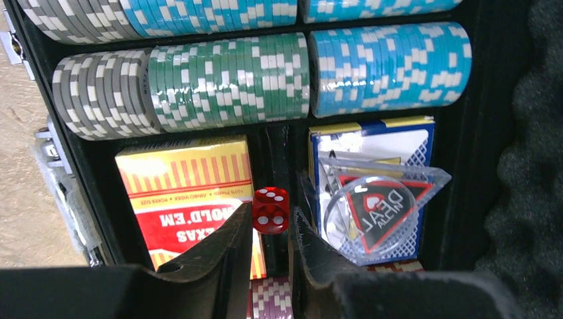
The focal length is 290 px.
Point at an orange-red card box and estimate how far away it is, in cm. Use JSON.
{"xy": [186, 193], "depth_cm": 15.1}
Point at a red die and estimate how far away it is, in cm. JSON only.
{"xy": [270, 209], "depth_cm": 13.2}
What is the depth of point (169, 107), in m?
0.12
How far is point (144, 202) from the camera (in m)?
0.15
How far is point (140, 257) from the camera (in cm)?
16.6
